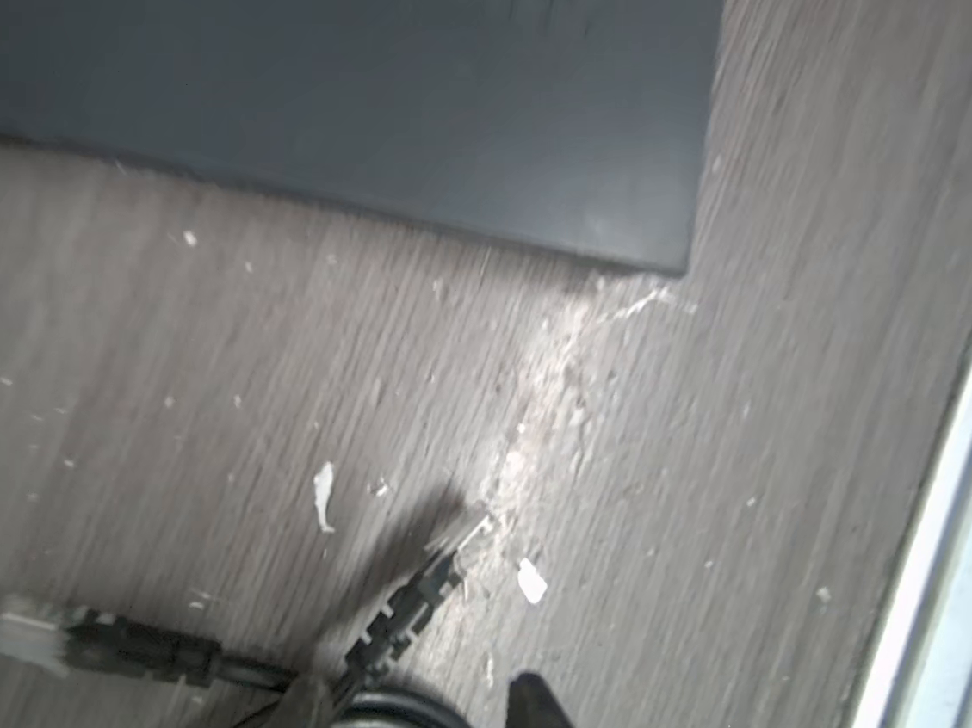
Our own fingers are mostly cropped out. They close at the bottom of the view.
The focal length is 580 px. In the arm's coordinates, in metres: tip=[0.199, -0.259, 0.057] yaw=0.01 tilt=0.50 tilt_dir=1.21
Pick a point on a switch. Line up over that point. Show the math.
Switch: at (319, 50)
Spot straight below the gripper: (373, 617)
Gap right in the picture ≈ -0.013 m
Gap up in the picture ≈ 0.114 m
Picture right, in the arm's axes = (cos(yaw), sin(yaw)) = (cos(0.01), sin(0.01)) = (1.000, 0.010)
Picture up, in the arm's axes = (-sin(yaw), cos(yaw)) = (-0.010, 1.000)
Move = gap right × picture right + gap up × picture up = -0.013 × (1.000, 0.010) + 0.114 × (-0.010, 1.000) = (-0.014, 0.114) m
Target = tip + move = (0.199, -0.259) + (-0.014, 0.114) = (0.185, -0.145) m
Length of the move = √((-0.014)² + 0.114²) = 0.115 m
Lined up before moving (within 0.02 m)? 0.115 ≥ 0.02, so no
